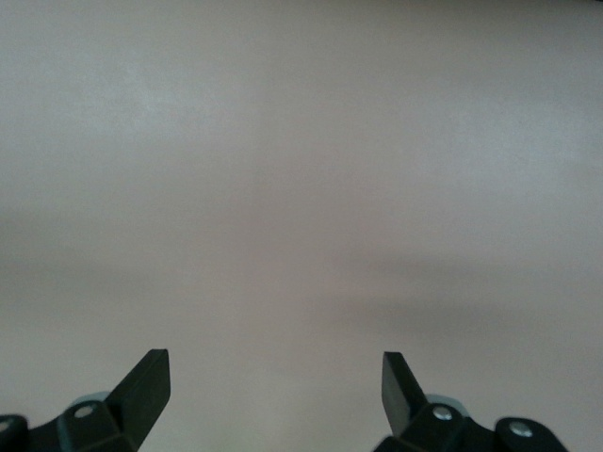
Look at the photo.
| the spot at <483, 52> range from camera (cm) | 52 |
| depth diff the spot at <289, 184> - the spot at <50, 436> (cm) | 45 |
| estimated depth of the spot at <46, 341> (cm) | 58 |
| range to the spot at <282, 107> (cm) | 53 |
